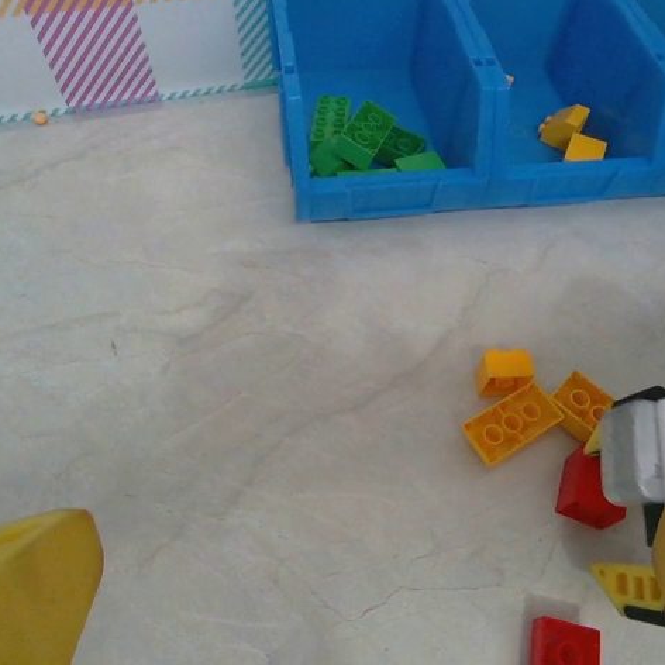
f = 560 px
To move the green brick at x=358, y=144 onto the spot of the red block at x=583, y=503 by the shortest path, which way does it go in the image, right or left?
right
In photo terms, if a rope tied to the red block at x=583, y=503 is pulled rightwards, does the red block at x=583, y=503 move toward the centre or away from the centre?
away from the centre
At a constant speed, which of the green lego at x=333, y=109 or the red block at x=583, y=503 would the camera reach sooner if heading straight for it?
the red block
Which of the green lego at x=333, y=109 or the red block at x=583, y=503 has the larger y coordinate if y increases downward in the image?
the red block
Suppose someone insists the green lego at x=333, y=109 is not farther from the camera than the red block at x=583, y=503. Are they wrong or right?
wrong
